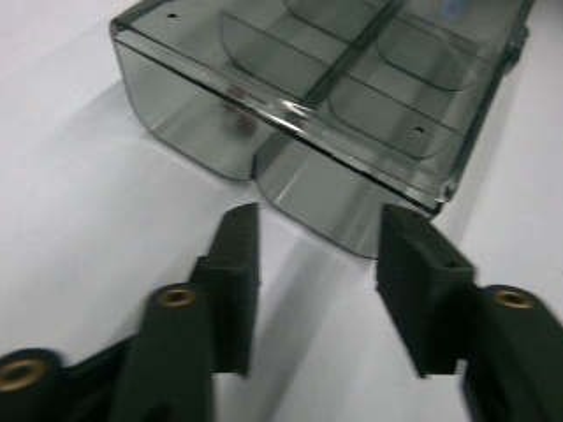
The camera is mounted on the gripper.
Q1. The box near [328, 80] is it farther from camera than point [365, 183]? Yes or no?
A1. Yes.

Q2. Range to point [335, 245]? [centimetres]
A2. About 15.4 centimetres.

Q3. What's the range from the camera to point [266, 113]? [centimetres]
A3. About 12.0 centimetres.

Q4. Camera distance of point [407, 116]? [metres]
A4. About 0.196 metres.

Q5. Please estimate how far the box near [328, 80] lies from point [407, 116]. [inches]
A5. About 2.0 inches.

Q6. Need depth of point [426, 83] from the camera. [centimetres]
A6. About 21.2 centimetres.

